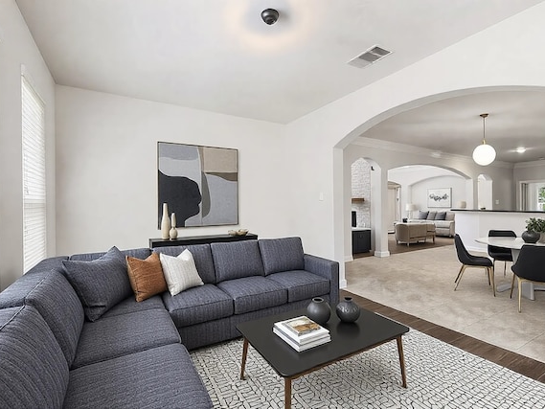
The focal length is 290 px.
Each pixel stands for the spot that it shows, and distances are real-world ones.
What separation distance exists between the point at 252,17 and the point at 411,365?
3.00 metres

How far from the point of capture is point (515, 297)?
3670mm

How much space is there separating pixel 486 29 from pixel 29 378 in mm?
3724

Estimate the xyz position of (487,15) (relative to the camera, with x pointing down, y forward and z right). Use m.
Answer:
(-1.54, 2.32, 1.75)

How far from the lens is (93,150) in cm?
393

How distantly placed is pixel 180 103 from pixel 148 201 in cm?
152

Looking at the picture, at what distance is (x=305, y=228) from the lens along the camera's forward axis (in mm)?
4931

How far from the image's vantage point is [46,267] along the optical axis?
2.25 metres

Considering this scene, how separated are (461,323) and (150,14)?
4.03 metres

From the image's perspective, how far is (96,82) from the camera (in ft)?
12.0

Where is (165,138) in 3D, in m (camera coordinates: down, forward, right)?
(-0.98, 4.37, -1.59)

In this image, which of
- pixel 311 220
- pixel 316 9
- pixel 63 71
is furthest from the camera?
pixel 311 220

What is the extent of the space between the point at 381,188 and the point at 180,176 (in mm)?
4631

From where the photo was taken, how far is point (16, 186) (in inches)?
87.3

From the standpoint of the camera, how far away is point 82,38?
272 cm

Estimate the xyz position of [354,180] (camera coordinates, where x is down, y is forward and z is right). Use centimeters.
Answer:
(-68, 824, 236)

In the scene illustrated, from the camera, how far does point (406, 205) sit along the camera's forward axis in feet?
40.7

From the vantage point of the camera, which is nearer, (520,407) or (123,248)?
(520,407)

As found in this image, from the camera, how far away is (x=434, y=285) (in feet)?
13.9

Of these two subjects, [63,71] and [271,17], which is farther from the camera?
[63,71]

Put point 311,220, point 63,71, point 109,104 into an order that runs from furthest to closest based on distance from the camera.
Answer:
point 311,220
point 109,104
point 63,71

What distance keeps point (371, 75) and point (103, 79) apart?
3201 mm

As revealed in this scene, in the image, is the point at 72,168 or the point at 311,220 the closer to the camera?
the point at 72,168
